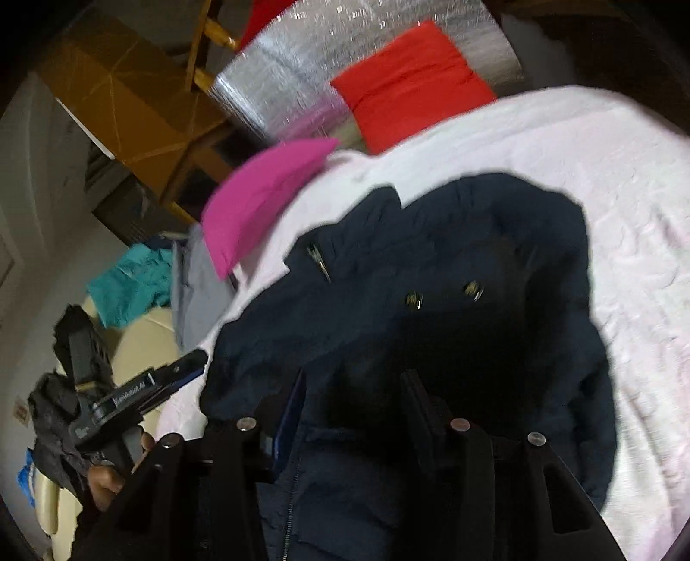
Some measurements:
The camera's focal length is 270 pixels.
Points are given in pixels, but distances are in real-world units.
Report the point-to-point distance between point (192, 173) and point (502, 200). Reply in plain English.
My estimate is 1068 mm.
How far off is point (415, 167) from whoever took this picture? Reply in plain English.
Estimated at 427 mm.
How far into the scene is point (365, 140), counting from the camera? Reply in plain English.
The depth is 649 mm.
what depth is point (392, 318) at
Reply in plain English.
Close to 191 mm.
